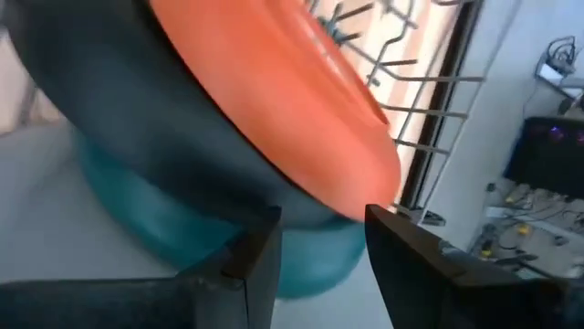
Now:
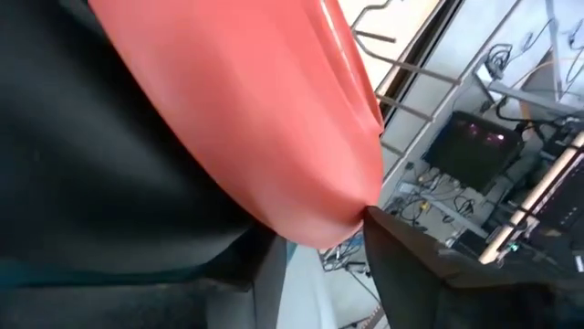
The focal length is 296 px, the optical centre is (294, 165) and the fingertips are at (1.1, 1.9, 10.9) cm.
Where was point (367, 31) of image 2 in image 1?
[391, 60]
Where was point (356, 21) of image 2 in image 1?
[380, 56]
